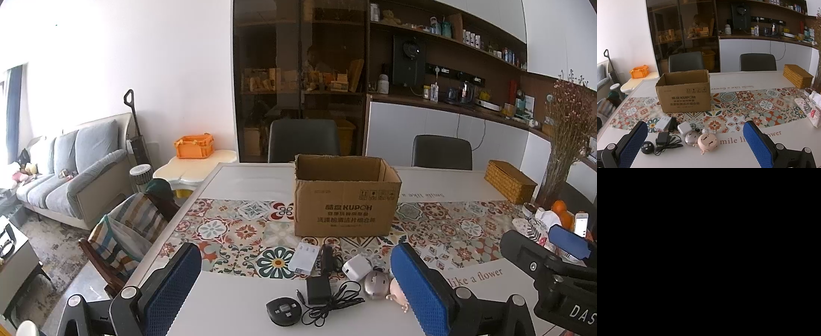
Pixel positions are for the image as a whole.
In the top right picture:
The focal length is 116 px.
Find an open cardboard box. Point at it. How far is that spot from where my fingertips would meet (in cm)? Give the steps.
Where the fingertips would meet: pixel (696, 120), depth: about 12.9 cm
Open cardboard box: pixel (684, 96), depth: about 48.7 cm
Forward = object depth - fingertip depth = 48.7 - 12.9 = 35.8 cm
Right of the fingertips: about -4.7 cm
Down from the fingertips: about -0.7 cm
Straight-line distance = sqrt(forward^2 + right^2 + down^2) = sqrt(35.8^2 + (-4.7)^2 + (-0.7)^2) = 36.1 cm
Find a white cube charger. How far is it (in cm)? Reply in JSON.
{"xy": [684, 127], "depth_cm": 41.7}
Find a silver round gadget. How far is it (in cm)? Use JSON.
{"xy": [692, 138], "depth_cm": 37.7}
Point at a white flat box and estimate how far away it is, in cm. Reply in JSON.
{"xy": [663, 122], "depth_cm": 47.2}
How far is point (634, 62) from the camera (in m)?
1.852
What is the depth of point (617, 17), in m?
1.449
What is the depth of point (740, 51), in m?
1.222
